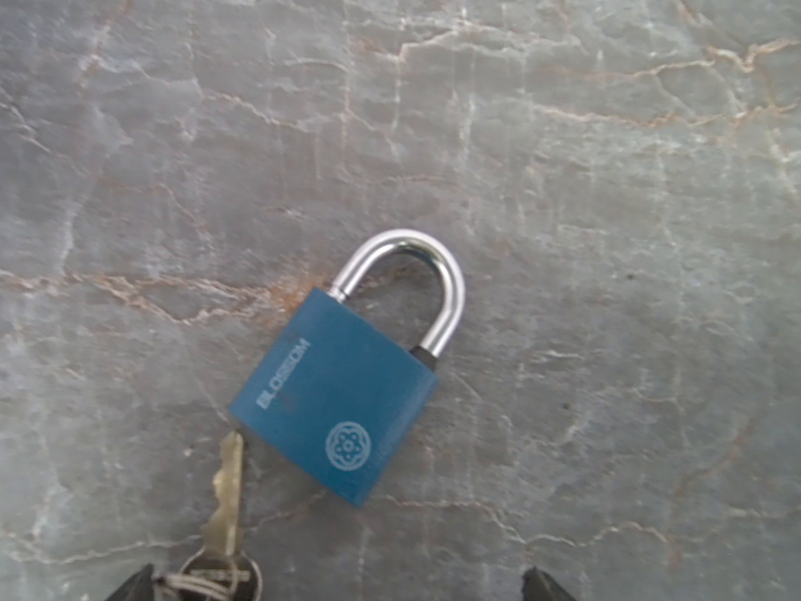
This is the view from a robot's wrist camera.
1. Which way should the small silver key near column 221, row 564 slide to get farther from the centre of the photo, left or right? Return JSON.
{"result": "left"}
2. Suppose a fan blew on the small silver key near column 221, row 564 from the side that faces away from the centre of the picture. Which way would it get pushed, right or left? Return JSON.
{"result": "right"}
